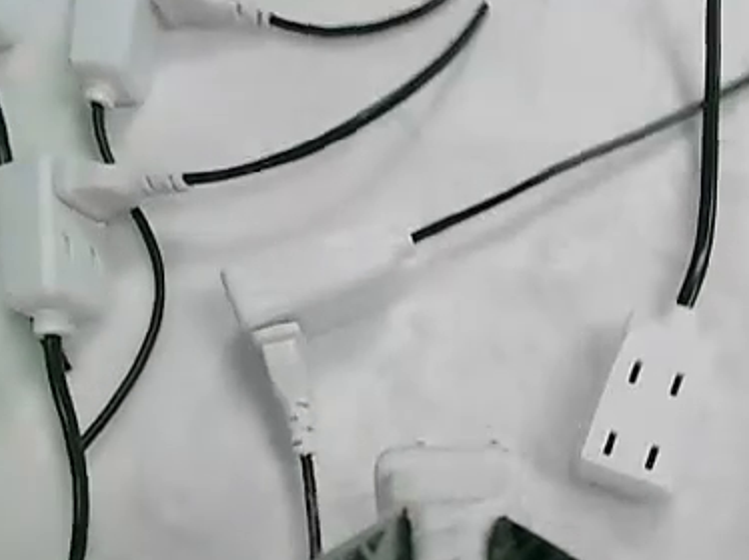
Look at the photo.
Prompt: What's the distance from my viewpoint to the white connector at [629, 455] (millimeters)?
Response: 251 millimeters.

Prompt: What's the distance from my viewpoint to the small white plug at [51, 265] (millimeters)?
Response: 276 millimeters.

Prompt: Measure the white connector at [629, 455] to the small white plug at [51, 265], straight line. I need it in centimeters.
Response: 18.1 centimeters.

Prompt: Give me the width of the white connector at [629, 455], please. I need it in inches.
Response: 0.9 inches.

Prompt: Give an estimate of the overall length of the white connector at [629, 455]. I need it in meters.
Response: 0.052 meters.

